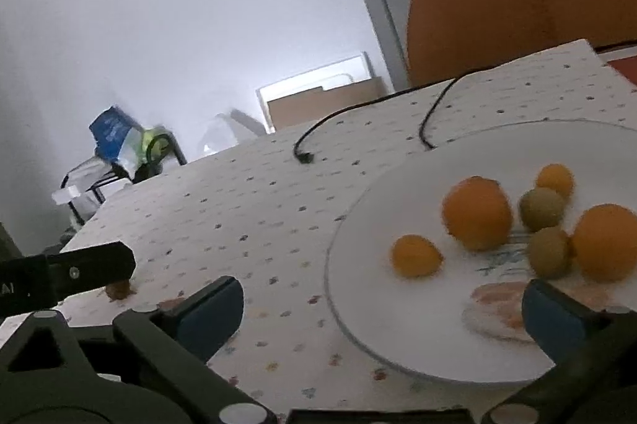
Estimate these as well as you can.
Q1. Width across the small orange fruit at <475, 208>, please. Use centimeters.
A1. 3.7 centimeters

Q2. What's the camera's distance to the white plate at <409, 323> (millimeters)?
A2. 219 millimeters

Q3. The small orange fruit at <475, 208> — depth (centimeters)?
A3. 24.5 centimeters

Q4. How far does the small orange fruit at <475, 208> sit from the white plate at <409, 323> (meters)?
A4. 0.071 meters

